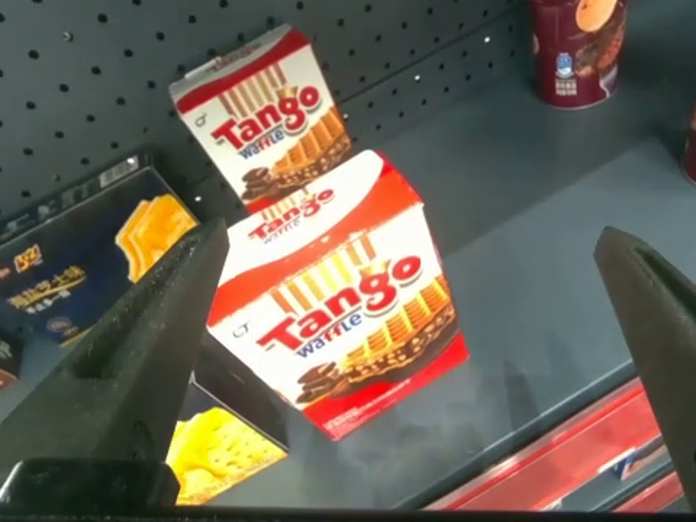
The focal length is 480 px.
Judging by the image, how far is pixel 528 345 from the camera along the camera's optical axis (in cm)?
28.3

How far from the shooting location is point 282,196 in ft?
1.269

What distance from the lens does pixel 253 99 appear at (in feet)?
1.076

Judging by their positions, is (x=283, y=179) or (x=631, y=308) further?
(x=283, y=179)

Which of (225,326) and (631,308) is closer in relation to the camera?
(631,308)

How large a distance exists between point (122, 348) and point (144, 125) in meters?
0.330

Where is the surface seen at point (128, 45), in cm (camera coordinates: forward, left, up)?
(33.5, 15.0, 14.7)

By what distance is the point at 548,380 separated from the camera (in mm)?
266

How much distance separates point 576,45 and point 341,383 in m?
0.306

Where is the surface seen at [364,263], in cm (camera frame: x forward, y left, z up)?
(20.0, -0.7, -0.1)

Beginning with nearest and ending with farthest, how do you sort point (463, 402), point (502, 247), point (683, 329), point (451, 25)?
point (683, 329), point (463, 402), point (502, 247), point (451, 25)

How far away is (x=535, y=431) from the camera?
25.2 centimetres

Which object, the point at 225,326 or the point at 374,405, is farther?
the point at 374,405

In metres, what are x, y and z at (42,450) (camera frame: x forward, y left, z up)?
(0.066, 0.041, -0.026)

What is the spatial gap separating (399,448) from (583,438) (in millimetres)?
101

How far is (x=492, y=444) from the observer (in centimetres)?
25.5

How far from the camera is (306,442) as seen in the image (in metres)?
0.291

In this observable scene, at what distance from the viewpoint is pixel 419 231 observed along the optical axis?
7.95 inches

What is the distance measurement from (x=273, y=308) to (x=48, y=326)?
0.304 metres

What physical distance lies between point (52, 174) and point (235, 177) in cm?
13.8

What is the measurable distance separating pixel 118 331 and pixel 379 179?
136 millimetres

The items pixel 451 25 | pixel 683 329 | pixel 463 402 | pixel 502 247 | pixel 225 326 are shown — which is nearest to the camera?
pixel 683 329

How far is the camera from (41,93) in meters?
0.332
